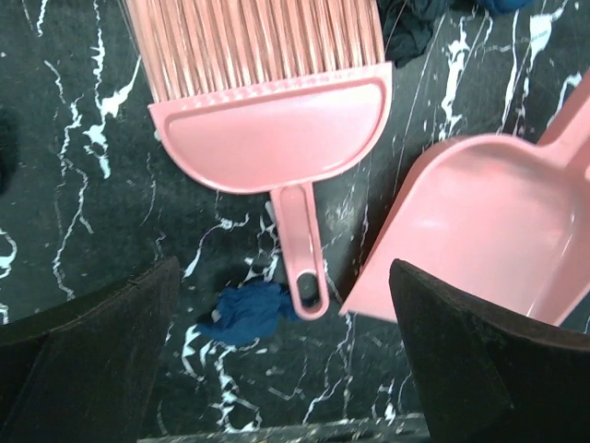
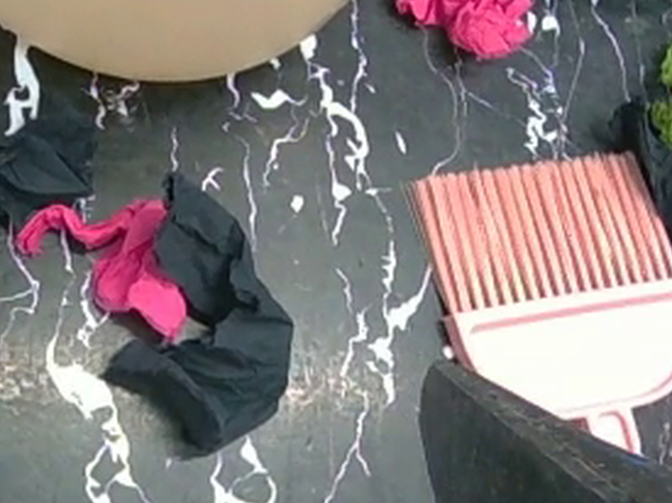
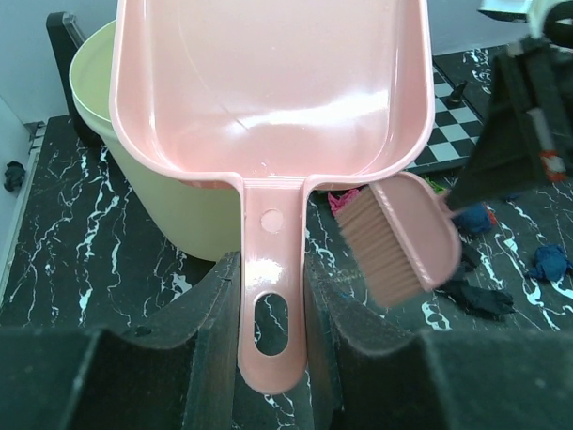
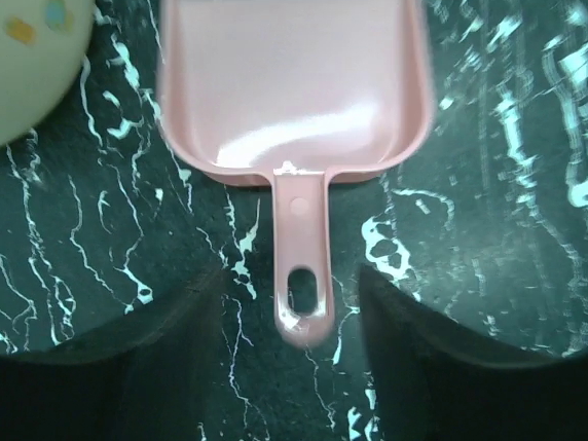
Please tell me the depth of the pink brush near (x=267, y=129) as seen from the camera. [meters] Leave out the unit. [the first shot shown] 0.183
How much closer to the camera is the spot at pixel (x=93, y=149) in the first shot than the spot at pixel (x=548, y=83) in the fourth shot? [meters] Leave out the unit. 0.061
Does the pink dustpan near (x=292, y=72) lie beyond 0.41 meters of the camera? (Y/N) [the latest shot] N
